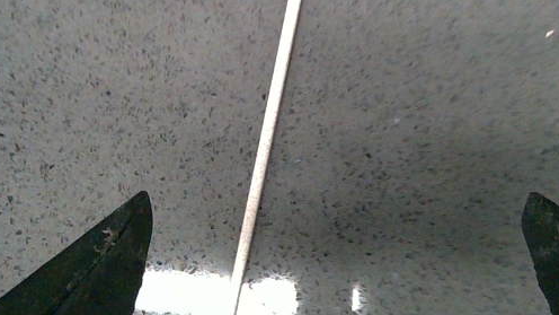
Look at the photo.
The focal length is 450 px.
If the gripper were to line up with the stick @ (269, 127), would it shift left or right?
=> left
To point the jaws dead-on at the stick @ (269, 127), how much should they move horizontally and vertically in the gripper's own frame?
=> 20 mm to the left; 53 mm down
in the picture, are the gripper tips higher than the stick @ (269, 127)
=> no
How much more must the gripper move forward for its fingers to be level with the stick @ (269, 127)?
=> approx. 114 mm
